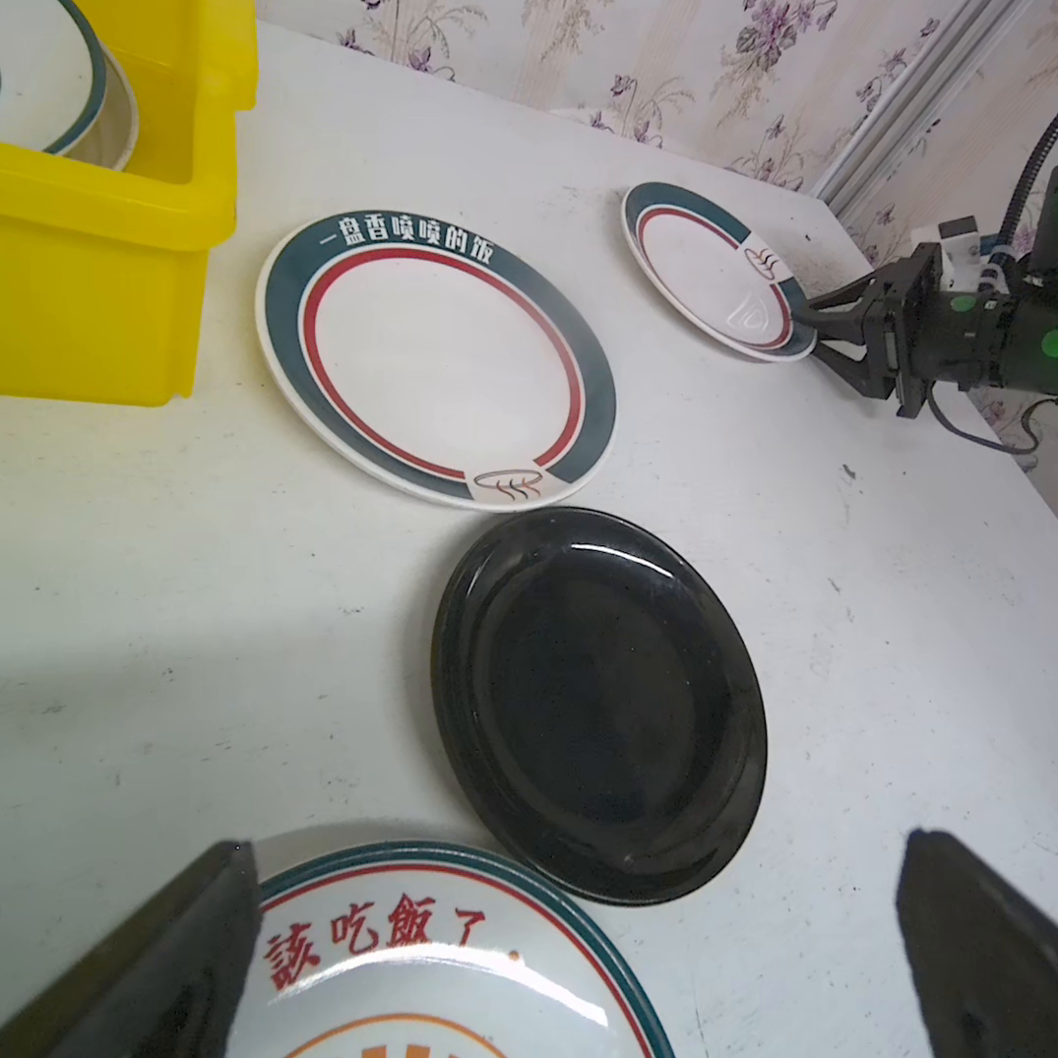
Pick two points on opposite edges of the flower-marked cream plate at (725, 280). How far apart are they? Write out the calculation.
True span ≈ 18.0 cm
Edge pixels: (627, 193), (807, 352)
Span in the image = √((807 - 627)² + (352 - 193)²) = 240 px
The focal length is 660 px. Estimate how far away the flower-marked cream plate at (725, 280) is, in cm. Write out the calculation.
Depth = focal length · true span / span in the image = 660 · 18.0 / 240 = 49.5 cm
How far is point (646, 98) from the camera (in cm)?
63.4
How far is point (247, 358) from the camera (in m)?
0.285
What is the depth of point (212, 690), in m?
0.213
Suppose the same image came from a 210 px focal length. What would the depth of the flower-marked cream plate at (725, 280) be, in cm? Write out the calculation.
Depth = focal length · true span / span in the image = 210 · 18.0 / 240 = 15.8 cm
